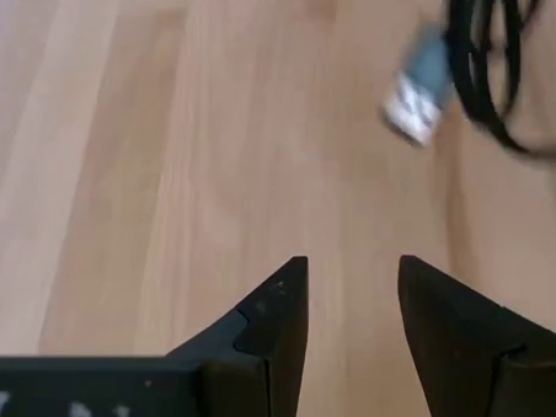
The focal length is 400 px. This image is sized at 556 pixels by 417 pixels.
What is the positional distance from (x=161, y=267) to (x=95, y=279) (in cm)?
3.4

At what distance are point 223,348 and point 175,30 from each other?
238 millimetres

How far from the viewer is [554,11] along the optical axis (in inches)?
7.89

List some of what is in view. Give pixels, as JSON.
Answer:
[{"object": "plug", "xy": [418, 95]}]

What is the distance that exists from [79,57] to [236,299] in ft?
0.618

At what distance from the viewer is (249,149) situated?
8.22 inches

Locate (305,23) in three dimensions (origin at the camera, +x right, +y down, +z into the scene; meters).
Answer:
(0.017, -0.108, 0.232)

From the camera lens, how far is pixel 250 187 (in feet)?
0.658

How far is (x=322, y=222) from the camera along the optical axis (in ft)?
0.609

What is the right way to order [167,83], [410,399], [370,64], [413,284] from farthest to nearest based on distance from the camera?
[167,83]
[370,64]
[410,399]
[413,284]

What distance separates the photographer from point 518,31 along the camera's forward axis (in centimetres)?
20.0

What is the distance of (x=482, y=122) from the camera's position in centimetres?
18.6

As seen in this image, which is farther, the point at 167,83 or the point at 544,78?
the point at 167,83

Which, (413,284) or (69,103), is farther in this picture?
(69,103)

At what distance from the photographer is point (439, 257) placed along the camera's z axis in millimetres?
168

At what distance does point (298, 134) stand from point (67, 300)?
138mm

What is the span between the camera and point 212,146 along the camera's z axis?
0.214 m

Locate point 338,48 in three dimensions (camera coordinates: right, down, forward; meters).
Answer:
(0.034, -0.090, 0.221)
